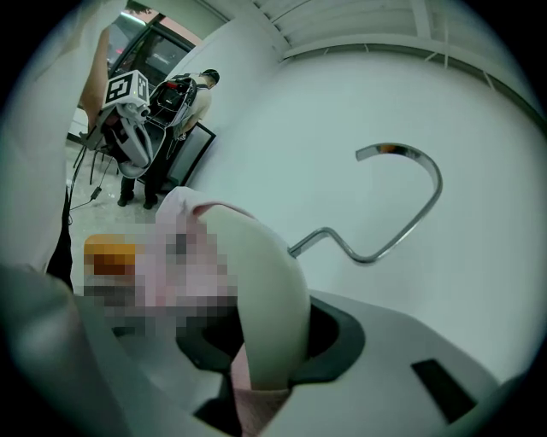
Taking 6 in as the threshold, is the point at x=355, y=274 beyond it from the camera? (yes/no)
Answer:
yes
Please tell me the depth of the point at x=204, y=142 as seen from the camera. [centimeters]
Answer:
129.1 cm
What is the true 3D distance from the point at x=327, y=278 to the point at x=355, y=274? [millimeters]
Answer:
81 mm
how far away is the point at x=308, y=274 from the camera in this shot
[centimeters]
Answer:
39.1 cm
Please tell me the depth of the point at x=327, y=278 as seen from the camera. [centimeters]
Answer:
35.3 cm
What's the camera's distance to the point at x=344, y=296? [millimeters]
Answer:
312 mm
